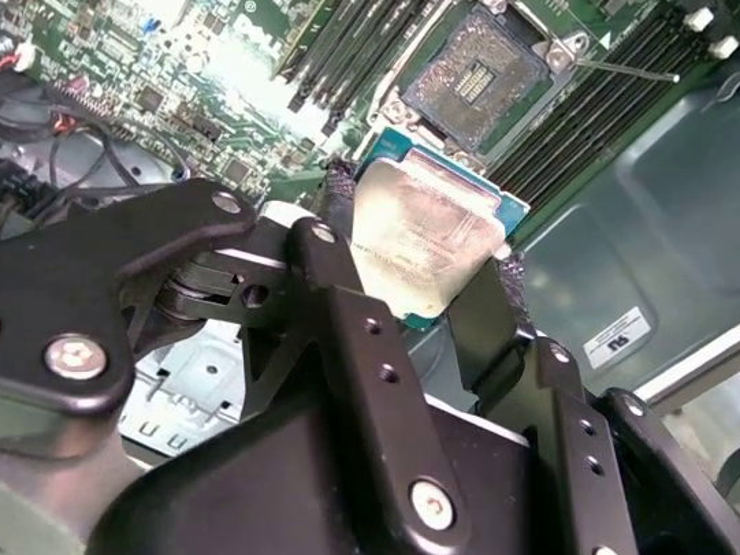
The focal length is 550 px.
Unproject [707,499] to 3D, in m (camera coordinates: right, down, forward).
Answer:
(0.058, 0.038, 0.092)

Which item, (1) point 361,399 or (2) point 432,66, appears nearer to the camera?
(1) point 361,399

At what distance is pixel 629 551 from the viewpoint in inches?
2.82

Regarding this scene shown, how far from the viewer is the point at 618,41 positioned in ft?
0.879

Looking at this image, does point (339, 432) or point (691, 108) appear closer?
point (339, 432)

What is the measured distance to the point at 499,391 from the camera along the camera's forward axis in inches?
4.78

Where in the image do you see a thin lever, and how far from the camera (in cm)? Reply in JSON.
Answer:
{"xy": [627, 70], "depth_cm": 27.4}

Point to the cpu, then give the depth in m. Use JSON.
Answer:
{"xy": [430, 211], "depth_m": 0.141}

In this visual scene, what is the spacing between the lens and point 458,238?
14.5 cm

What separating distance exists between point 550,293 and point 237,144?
0.628 feet

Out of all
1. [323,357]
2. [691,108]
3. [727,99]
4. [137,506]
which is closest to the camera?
[137,506]

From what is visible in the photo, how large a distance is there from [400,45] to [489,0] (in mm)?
47

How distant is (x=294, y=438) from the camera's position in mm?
70

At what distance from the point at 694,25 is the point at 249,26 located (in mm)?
210

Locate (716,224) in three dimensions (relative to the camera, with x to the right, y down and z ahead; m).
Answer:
(0.145, -0.022, 0.225)

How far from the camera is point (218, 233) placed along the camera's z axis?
9.7 cm

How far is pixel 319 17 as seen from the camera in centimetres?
26.3

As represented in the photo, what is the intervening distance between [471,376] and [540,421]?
0.040 metres

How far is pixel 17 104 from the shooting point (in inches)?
11.54
